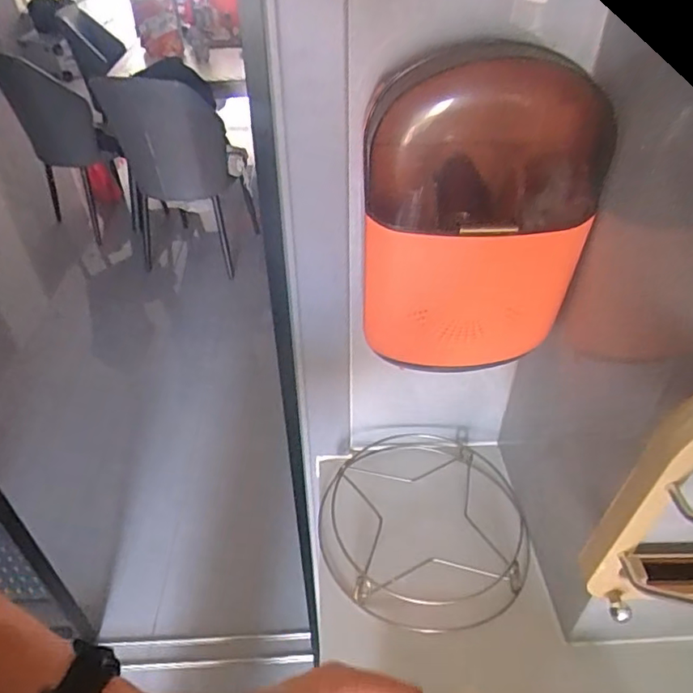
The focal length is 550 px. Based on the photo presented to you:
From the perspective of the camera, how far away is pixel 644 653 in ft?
2.041

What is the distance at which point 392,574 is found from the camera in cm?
62.3

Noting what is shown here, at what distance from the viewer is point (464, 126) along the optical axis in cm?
45.4

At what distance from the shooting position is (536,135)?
1.608 feet

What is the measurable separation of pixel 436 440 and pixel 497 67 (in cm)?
49.7

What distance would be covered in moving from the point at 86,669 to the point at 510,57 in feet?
1.514

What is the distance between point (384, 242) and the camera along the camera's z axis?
469 mm

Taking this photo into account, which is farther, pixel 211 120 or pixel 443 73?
pixel 211 120

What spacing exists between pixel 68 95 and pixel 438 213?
92.62 inches

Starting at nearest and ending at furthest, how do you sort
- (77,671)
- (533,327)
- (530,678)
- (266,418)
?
1. (77,671)
2. (533,327)
3. (530,678)
4. (266,418)

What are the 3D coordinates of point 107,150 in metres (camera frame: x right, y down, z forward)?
(-1.022, -0.838, 2.359)

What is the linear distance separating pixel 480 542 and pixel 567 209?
1.275 ft

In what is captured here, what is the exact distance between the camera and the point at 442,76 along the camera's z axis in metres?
0.402

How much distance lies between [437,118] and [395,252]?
0.111 meters

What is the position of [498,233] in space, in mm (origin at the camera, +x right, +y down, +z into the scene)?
(125, -93, 456)

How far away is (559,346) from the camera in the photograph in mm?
630

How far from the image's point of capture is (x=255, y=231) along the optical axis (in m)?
2.450

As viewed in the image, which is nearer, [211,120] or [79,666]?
[79,666]

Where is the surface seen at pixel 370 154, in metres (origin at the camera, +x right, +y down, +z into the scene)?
(0.021, -0.169, 0.486)

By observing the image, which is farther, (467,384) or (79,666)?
(467,384)

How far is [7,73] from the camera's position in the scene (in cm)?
224.1

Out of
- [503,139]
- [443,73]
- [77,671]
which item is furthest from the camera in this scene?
[503,139]

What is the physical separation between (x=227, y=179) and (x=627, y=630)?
82.76 inches
